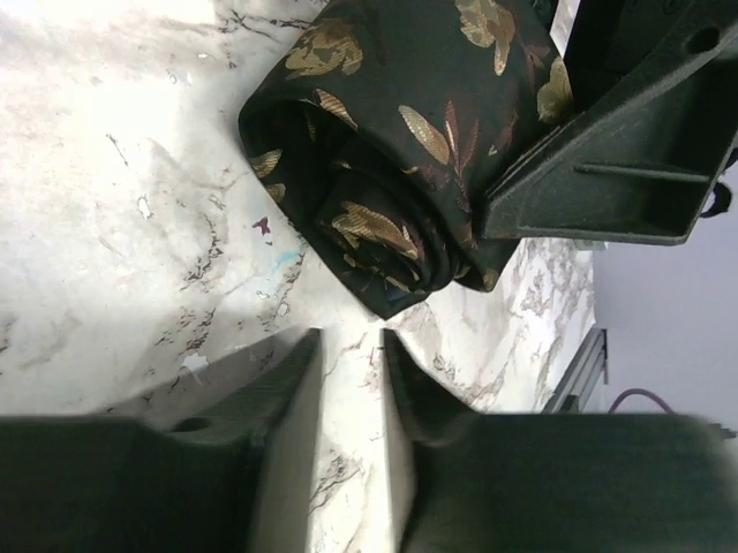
Operator: Please estimate how far the fabric seen at x=400, y=104 lies ahead of the gripper tips along its pointing axis. Answer in metres.
Robot: 0.028 m
Operator: How much lateral travel brings the tool tip in line with the fabric seen at x=400, y=104? Answer in metres.
Robot: 0.014 m right
